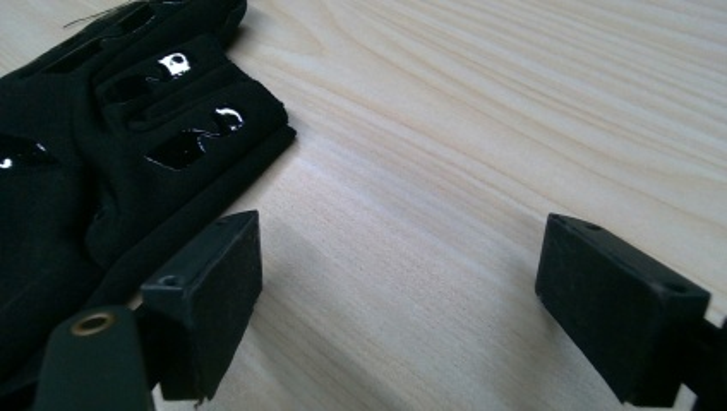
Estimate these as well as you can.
- distance pixel (504, 362) and pixel (513, 185)
I need it in centimeters. Answer in a sentence.
- From pixel (504, 362) to pixel (513, 185) it is 5.5 centimetres.
- distance pixel (520, 268) and pixel (559, 314)
I need it in centimeters. Answer in a sentence.
- From pixel (520, 268) to pixel (559, 314) it is 2.3 centimetres.
- distance pixel (532, 350) and pixel (607, 269)
I need it in centimeters. Answer in a sentence.
- From pixel (532, 350) to pixel (607, 269) it is 4.1 centimetres.
- How far away does pixel (504, 362) sit from the point where this was shot? I need it in centimeters. Answer in a sentence.
- The picture puts pixel (504, 362) at a depth of 9.6 centimetres.
- Looking at this photo, what's the depth of pixel (62, 268)? I need it in centimeters. Answer in a sentence.
- The z-distance from the camera to pixel (62, 268) is 10.1 centimetres.
- Pixel (520, 268) or pixel (607, 269): which one is nearer the camera? Answer in a sentence.
- Out of pixel (520, 268) and pixel (607, 269), closest to the camera is pixel (607, 269).
- Need depth of pixel (513, 185) from the camera. I need it in centimeters. Answer in a sentence.
- In this image, the depth of pixel (513, 185) is roughly 12.1 centimetres.
